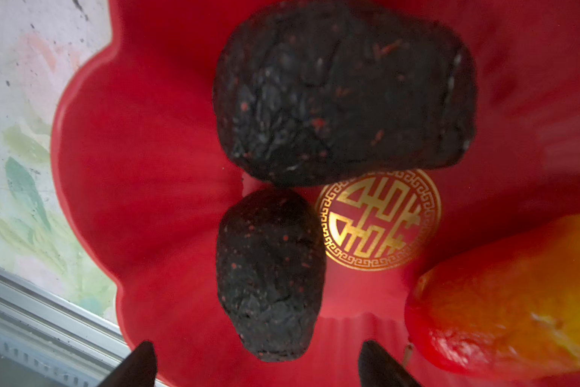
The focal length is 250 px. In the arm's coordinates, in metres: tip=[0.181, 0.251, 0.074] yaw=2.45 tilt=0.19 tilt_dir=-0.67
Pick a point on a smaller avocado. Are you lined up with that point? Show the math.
Smaller avocado: at (271, 277)
Spot straight below the gripper: (264, 331)
Gap right in the picture ≈ 0.003 m
Gap up in the picture ≈ 0.027 m
Picture right, in the arm's axes = (cos(yaw), sin(yaw)) = (cos(2.45), sin(2.45)) = (-0.770, 0.638)
Picture up, in the arm's axes = (-sin(yaw), cos(yaw)) = (-0.638, -0.770)
Move = gap right × picture right + gap up × picture up = 0.003 × (-0.770, 0.638) + 0.027 × (-0.638, -0.770) = (-0.020, -0.019) m
New position = tip + move = (0.181, 0.251) + (-0.020, -0.019) = (0.161, 0.232) m
Length of the move = √((-0.020)² + (-0.019)²) = 0.028 m
Lined up (within 0.02 m)? 0.028 ≥ 0.02, so no
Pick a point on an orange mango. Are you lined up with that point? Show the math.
Orange mango: at (520, 295)
Spot straight below the gripper: (264, 331)
Gap right in the picture ≈ 0.092 m
Gap up in the picture ≈ 0.020 m
Picture right, in the arm's axes = (cos(yaw), sin(yaw)) = (cos(2.45), sin(2.45)) = (-0.770, 0.638)
Picture up, in the arm's axes = (-sin(yaw), cos(yaw)) = (-0.638, -0.770)
Move = gap right × picture right + gap up × picture up = 0.092 × (-0.770, 0.638) + 0.020 × (-0.638, -0.770) = (-0.084, 0.043) m
New position = tip + move = (0.181, 0.251) + (-0.084, 0.043) = (0.097, 0.294) m
Length of the move = √((-0.084)² + 0.043²) = 0.094 m
Lined up (within 0.02 m)? 0.094 ≥ 0.02, so no
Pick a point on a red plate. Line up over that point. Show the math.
Red plate: at (146, 167)
Spot straight below the gripper: (264, 331)
Gap right in the picture ≈ -0.053 m
Gap up in the picture ≈ 0.055 m
Picture right, in the arm's axes = (cos(yaw), sin(yaw)) = (cos(2.45), sin(2.45)) = (-0.770, 0.638)
Picture up, in the arm's axes = (-sin(yaw), cos(yaw)) = (-0.638, -0.770)
Move = gap right × picture right + gap up × picture up = -0.053 × (-0.770, 0.638) + 0.055 × (-0.638, -0.770) = (0.006, -0.076) m
New position = tip + move = (0.181, 0.251) + (0.006, -0.076) = (0.187, 0.175) m
Length of the move = √(0.006² + (-0.076)²) = 0.076 m
Already lined up (within 0.02 m)? 0.076 ≥ 0.02, so no
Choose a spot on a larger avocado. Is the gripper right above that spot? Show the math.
Larger avocado: at (346, 89)
Spot straight below the gripper: (264, 331)
Gap right in the picture ≈ 0.018 m
Gap up in the picture ≈ 0.085 m
Picture right, in the arm's axes = (cos(yaw), sin(yaw)) = (cos(2.45), sin(2.45)) = (-0.770, 0.638)
Picture up, in the arm's axes = (-sin(yaw), cos(yaw)) = (-0.638, -0.770)
Move = gap right × picture right + gap up × picture up = 0.018 × (-0.770, 0.638) + 0.085 × (-0.638, -0.770) = (-0.068, -0.054) m
New position = tip + move = (0.181, 0.251) + (-0.068, -0.054) = (0.113, 0.197) m
Length of the move = √((-0.068)² + (-0.054)²) = 0.087 m
Lined up (within 0.02 m)? 0.087 ≥ 0.02, so no
